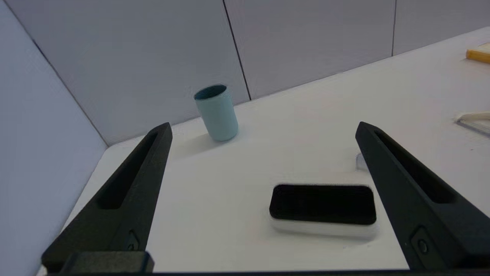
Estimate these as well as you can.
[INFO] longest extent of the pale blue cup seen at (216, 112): 12.4 centimetres.
